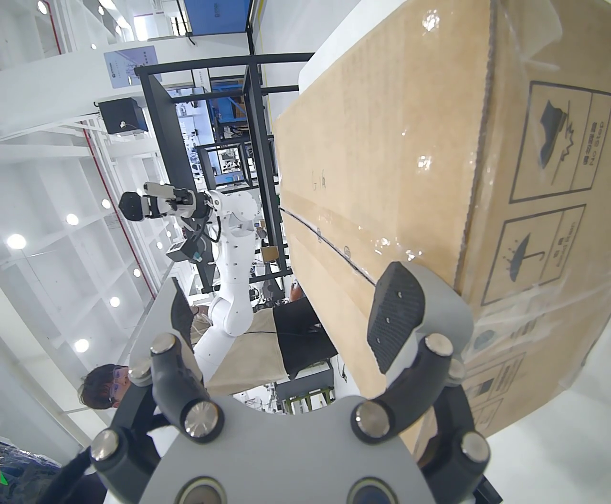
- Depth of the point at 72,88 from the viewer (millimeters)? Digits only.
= 2669
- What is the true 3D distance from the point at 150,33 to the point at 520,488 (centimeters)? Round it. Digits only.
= 552
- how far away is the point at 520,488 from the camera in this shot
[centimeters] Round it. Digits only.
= 22
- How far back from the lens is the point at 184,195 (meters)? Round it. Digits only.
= 0.45
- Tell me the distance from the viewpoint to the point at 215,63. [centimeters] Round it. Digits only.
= 67
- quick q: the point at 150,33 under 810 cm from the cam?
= yes
